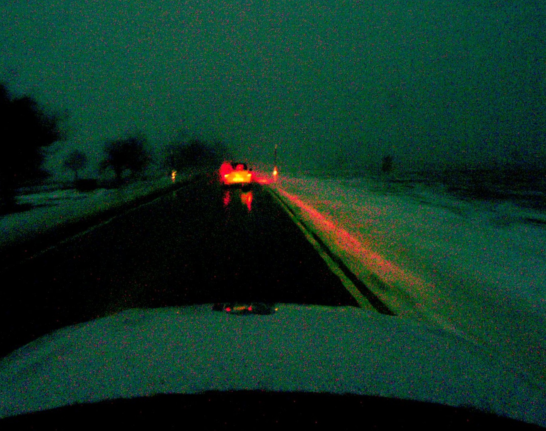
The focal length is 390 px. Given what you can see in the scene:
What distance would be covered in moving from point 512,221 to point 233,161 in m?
14.8

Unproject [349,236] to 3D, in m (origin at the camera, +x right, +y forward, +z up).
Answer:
(1.42, 7.71, -0.34)

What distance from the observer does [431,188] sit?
19876 millimetres

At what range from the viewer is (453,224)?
938 centimetres

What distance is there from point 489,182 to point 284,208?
54.6 ft

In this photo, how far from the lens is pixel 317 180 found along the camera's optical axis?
95.1 feet

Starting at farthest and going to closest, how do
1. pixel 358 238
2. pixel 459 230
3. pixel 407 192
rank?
pixel 407 192
pixel 459 230
pixel 358 238

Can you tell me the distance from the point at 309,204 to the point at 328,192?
539 centimetres

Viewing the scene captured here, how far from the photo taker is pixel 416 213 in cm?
1105

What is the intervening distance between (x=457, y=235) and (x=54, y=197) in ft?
60.2

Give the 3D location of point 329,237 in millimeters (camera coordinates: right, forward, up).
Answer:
(1050, 7766, -379)

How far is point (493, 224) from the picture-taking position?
9.22 m

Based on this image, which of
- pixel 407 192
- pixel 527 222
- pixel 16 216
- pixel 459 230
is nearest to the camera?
pixel 459 230

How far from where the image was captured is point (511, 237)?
7913mm

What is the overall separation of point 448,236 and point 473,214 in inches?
140

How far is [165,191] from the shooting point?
18756 mm

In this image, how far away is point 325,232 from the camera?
8270 millimetres

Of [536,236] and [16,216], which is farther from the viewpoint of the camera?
[16,216]

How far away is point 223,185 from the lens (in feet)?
70.8

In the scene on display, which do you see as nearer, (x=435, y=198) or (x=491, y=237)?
(x=491, y=237)

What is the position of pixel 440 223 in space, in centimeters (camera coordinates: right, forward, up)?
(380, 945, -12)

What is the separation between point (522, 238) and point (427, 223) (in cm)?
198

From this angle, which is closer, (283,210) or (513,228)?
(513,228)
